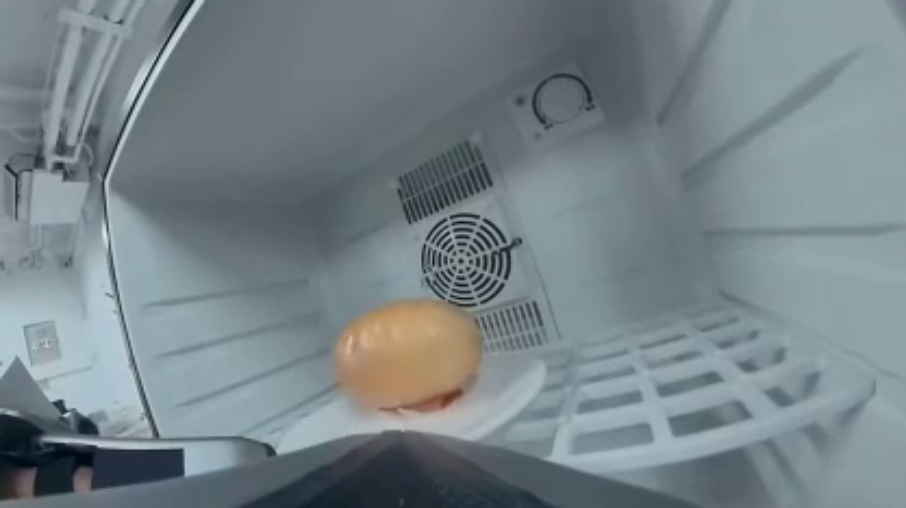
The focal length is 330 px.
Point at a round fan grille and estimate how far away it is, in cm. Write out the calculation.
Location: (466, 257)
Edge pixels: (422, 249), (509, 270)
Size in pixels = √((509 − 422)² + (270 − 249)²) = 89 px
Real size ≈ 7.9 cm
Distance from the camera = focal length × real size ÷ size in pixels = 330 × 7.9 ÷ 89 = 29.3 cm
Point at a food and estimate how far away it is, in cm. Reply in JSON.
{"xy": [407, 354], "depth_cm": 15.3}
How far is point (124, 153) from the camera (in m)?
0.18
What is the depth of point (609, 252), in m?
0.22
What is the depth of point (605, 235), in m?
0.22
